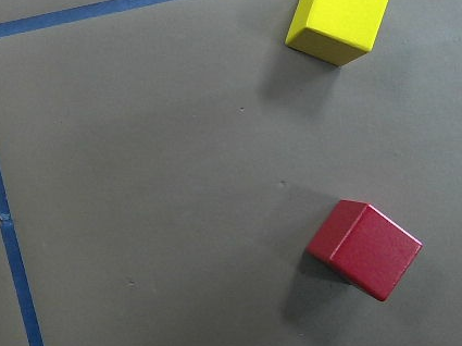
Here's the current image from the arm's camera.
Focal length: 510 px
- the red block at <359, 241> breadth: 6.4 centimeters.
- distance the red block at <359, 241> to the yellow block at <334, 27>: 14.4 centimeters.
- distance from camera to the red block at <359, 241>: 34.0 centimeters.
